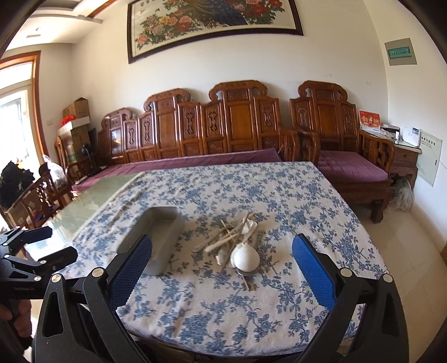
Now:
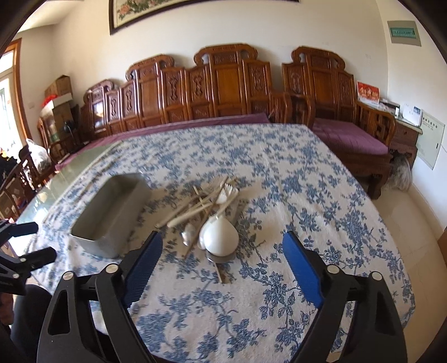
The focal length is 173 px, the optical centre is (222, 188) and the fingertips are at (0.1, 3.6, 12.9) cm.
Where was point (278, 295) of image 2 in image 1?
[289, 297]
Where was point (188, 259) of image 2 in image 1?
[222, 274]
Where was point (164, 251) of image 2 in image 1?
[202, 269]
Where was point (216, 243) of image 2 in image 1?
[244, 263]
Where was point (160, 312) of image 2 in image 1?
[202, 313]
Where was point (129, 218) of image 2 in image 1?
[170, 244]
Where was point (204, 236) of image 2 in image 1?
[234, 258]
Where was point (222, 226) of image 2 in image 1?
[247, 251]
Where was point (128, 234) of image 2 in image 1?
[169, 256]
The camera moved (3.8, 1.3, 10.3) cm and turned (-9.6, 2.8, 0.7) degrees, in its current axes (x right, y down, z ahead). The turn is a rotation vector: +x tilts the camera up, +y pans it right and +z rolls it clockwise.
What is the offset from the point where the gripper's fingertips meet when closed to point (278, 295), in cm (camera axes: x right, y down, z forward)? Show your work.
Same point in image 1: (289, 297)
Lens distortion: too large to triangulate
Depth ~ 18.8 cm
Right of the camera ~ 7.4 cm
Down from the camera ~ 14.2 cm
Offset = (right, down, depth) - fingertips = (7.4, 14.2, 18.8) - (0.1, 3.6, 12.9) = (7.3, 10.6, 5.9) cm
Between the fingers? no
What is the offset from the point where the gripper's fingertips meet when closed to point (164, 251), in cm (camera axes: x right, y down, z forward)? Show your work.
Same point in image 1: (202, 269)
Lens distortion: too large to triangulate
Depth ~ 26.4 cm
Right of the camera ~ -9.7 cm
Down from the camera ~ 10.5 cm
Offset = (right, down, depth) - fingertips = (-9.7, 10.5, 26.4) - (0.1, 3.6, 12.9) = (-9.8, 6.9, 13.5) cm
Between the fingers? no
